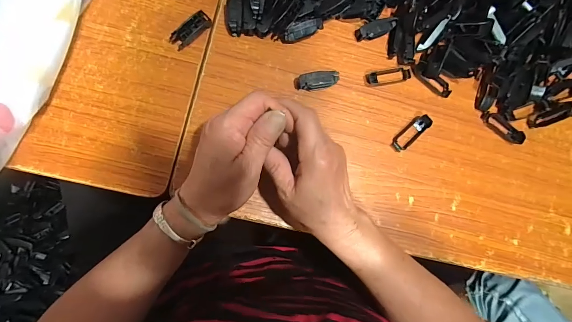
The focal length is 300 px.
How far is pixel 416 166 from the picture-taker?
37.5 cm

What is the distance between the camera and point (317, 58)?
373 mm

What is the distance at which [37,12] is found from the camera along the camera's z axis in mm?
335

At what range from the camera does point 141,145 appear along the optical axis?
33.8 cm

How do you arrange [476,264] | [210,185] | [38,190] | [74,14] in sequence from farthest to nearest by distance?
[38,190], [476,264], [74,14], [210,185]

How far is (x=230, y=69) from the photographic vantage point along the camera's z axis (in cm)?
35.8

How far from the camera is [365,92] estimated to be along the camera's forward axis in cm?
37.7

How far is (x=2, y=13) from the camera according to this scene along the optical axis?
11.93 inches

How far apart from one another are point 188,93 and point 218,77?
0.128ft

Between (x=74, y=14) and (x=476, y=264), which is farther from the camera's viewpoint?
(x=476, y=264)

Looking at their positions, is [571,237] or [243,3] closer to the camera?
[243,3]

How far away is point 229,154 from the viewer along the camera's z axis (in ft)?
0.81

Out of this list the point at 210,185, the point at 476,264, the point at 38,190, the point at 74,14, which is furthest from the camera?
the point at 38,190

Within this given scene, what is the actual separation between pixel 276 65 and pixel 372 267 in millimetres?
247

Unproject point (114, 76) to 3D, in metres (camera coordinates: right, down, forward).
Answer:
(-0.192, -0.094, 0.341)

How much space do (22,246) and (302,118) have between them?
707mm

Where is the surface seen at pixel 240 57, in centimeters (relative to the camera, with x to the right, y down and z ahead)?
(-5.4, -12.3, 36.1)

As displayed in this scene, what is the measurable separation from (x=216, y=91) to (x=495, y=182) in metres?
0.36

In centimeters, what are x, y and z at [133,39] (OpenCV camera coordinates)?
(-17.4, -13.9, 34.8)

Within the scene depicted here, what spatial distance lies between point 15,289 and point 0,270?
4.9cm

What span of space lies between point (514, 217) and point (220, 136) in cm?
37.8

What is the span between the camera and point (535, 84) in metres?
0.39

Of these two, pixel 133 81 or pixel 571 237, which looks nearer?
pixel 133 81
